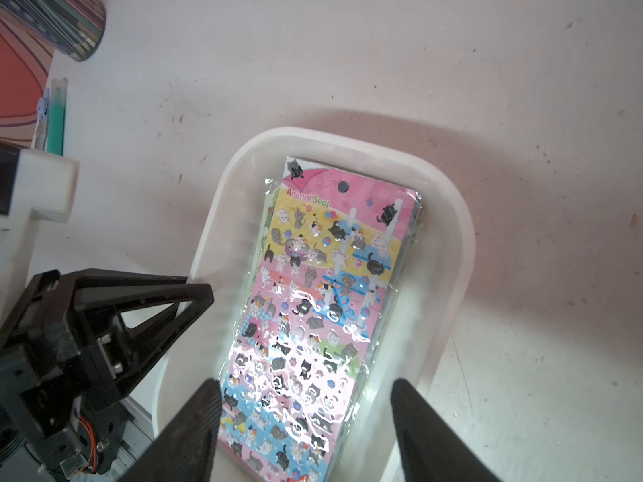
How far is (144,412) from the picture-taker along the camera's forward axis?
280 mm

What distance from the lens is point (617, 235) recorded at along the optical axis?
6.93 inches

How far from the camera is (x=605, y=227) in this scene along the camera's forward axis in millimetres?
178

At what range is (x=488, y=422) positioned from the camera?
0.19 meters

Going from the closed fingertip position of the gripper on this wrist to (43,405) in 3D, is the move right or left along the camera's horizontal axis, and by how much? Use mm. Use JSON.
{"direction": "left", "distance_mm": 136}

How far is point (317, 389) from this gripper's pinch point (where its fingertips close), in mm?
110

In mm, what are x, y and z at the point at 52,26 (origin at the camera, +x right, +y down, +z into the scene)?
(-340, -253, 321)

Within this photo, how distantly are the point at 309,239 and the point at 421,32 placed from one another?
0.596 feet

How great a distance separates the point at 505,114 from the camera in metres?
0.20

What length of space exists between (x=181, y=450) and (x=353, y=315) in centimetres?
13.6

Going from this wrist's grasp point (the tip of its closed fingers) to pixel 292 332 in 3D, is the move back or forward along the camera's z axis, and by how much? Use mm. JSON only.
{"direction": "forward", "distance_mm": 108}

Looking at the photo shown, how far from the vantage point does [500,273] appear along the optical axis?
19.3 centimetres

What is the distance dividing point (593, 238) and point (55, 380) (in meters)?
0.33

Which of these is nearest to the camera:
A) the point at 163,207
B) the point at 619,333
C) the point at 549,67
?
the point at 619,333

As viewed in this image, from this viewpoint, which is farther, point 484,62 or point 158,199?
point 158,199

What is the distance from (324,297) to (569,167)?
181 millimetres

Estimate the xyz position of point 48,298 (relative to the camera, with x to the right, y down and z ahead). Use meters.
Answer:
(-0.158, 0.031, 0.147)

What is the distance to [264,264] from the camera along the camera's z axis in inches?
8.43

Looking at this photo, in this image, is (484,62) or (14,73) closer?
(484,62)

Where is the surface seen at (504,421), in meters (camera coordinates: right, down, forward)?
(0.120, 0.111, 0.185)

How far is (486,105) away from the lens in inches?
8.04

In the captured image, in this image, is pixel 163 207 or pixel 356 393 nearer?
pixel 356 393

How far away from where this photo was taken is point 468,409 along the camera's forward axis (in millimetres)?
192

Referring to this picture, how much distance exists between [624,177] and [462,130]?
9.6cm

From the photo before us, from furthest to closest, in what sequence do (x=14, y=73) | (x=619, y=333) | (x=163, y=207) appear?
(x=14, y=73) > (x=163, y=207) > (x=619, y=333)

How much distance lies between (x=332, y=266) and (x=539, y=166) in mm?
154

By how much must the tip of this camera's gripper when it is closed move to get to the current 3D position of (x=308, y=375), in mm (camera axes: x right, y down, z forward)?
(-5, 41, 102)
